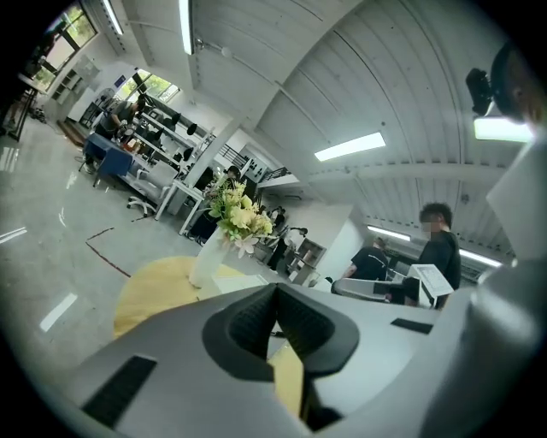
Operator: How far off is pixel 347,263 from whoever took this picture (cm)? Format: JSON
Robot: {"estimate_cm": 346.9}
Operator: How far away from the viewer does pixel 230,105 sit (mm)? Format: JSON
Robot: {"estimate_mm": 2388}
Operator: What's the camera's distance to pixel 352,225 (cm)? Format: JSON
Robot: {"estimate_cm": 330.4}
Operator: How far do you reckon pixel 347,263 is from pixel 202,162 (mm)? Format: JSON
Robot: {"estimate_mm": 4707}
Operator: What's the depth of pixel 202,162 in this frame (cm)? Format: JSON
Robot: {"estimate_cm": 251.9}
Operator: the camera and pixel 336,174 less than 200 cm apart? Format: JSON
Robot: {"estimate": false}
